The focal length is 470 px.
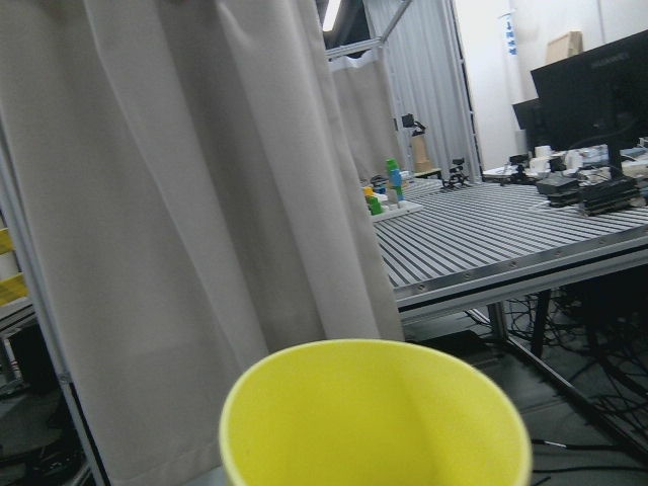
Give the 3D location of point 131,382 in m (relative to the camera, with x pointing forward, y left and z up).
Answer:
(0.566, 0.232, -0.165)

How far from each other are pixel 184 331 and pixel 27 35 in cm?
36.8

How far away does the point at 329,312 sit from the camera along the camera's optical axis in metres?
0.541

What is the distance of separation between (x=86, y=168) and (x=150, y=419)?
30.9cm

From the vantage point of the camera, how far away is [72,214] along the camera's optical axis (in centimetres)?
53.2

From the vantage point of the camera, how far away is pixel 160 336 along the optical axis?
1.869ft

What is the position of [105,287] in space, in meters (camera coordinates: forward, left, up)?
(0.549, 0.255, -0.049)

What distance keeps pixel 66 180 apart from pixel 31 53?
0.139 meters

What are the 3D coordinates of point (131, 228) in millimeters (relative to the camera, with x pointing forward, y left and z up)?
(552, 226, 20)

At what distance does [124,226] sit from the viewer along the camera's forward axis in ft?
1.804

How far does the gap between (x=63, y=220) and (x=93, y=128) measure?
0.360 feet

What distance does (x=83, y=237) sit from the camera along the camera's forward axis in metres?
0.537

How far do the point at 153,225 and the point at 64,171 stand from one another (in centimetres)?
11.1

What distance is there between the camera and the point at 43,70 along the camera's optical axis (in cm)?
51.0

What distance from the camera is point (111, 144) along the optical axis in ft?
1.775

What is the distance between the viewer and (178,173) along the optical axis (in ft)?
1.715

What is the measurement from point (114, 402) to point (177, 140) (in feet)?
1.049

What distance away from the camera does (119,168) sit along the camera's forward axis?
54.5 centimetres
